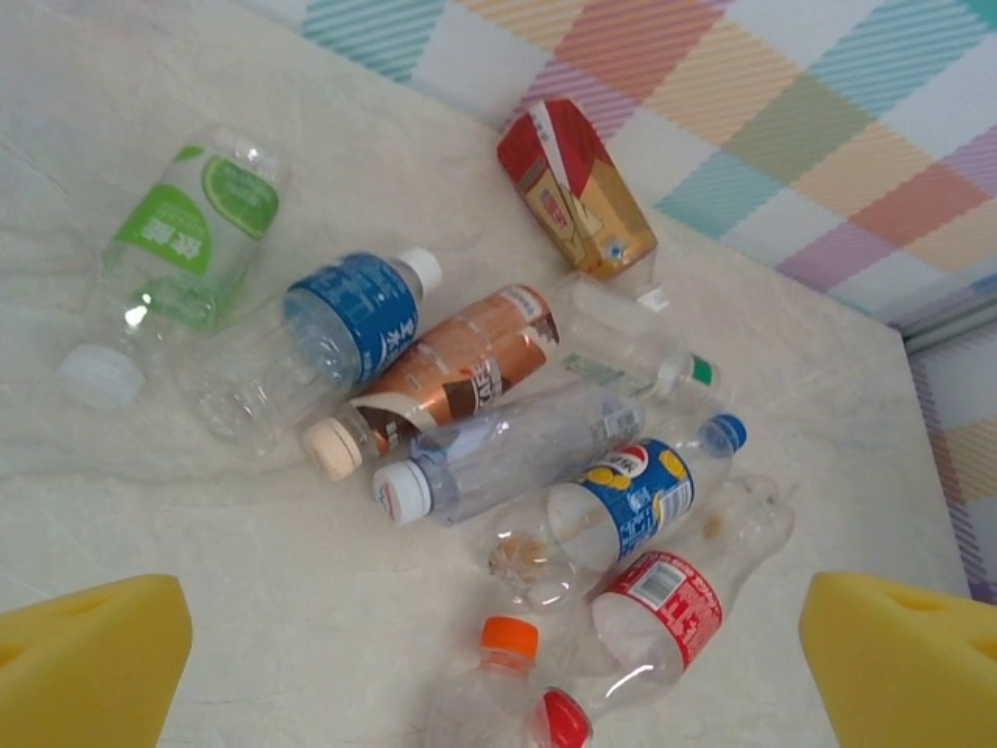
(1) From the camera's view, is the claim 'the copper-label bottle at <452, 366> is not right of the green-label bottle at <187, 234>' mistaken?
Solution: Yes.
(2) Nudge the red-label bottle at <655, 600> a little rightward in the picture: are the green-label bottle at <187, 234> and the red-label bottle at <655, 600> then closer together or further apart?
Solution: Further apart.
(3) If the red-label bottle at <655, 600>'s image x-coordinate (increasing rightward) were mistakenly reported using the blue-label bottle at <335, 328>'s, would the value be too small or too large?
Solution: Too small.
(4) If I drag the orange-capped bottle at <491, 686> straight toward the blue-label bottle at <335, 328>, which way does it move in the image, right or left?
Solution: Left.
